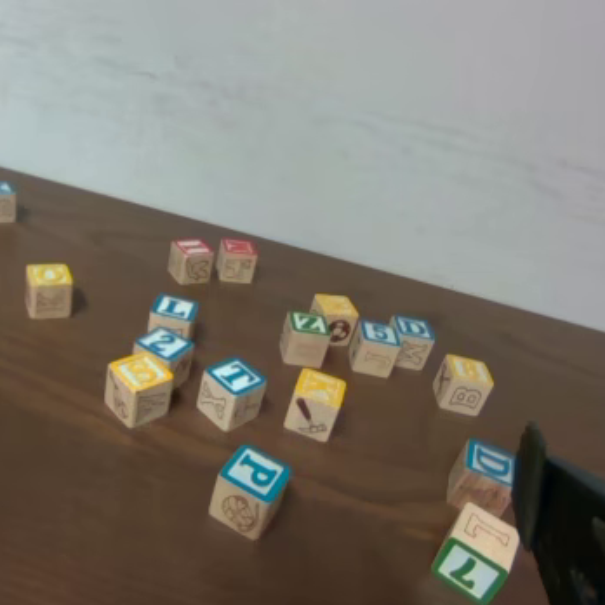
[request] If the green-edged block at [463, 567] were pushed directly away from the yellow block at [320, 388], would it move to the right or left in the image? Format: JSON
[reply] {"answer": "right"}
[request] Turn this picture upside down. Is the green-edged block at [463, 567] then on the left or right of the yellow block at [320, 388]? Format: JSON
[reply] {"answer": "left"}
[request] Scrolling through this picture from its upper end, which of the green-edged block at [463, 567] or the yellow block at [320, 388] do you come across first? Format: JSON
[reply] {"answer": "the yellow block"}
